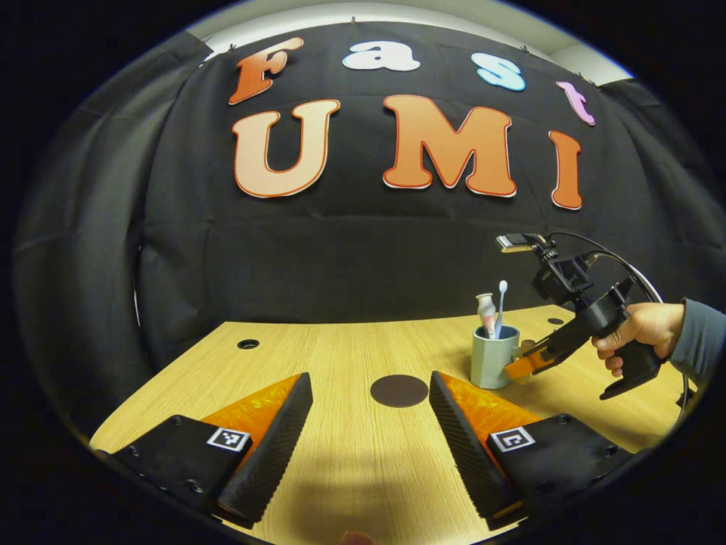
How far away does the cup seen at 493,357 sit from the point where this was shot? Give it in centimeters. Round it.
34 centimeters

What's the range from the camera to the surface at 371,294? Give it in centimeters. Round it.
68 centimeters

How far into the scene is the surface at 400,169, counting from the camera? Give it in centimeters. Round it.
58 centimeters

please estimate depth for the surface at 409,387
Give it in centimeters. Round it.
39 centimeters

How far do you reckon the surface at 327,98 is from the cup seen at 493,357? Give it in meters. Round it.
0.81 meters

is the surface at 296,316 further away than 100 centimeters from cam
no

